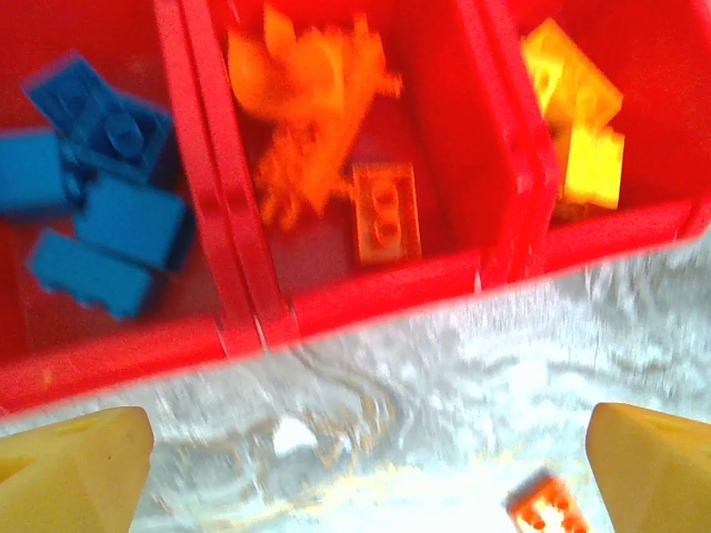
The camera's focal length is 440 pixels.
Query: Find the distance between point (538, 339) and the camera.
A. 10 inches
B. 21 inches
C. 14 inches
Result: A.
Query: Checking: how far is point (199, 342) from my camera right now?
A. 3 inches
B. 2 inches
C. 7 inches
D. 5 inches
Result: C.
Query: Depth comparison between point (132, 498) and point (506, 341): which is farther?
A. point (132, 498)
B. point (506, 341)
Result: B.
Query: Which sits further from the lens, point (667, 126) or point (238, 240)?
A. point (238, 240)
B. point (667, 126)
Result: B.
